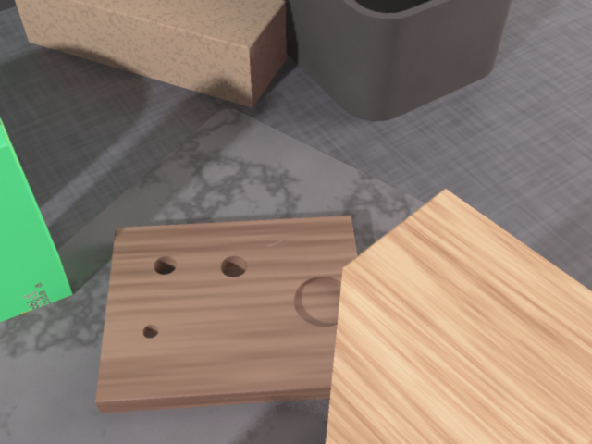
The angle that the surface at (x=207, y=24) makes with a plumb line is 90 deg.
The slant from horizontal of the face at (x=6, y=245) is 90 deg.
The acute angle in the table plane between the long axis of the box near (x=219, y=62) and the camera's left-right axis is 23 deg.
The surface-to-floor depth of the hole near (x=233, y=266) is 0.9 cm.
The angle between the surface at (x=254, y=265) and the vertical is 90 deg.
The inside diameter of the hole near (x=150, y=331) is 0.8 cm.
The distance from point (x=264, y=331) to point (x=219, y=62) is 19.2 cm.
